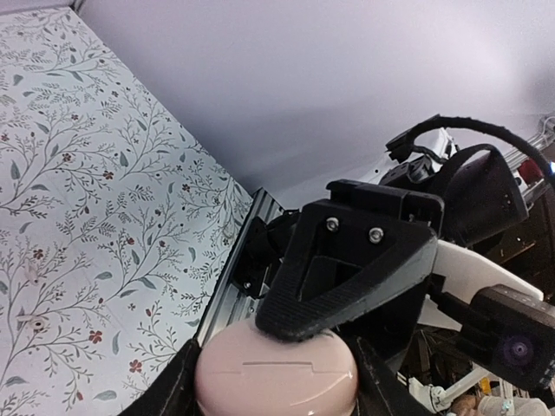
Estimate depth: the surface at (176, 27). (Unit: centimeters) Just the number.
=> 57.1
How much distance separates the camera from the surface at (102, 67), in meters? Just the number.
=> 0.514
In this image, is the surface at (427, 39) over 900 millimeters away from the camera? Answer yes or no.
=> No.
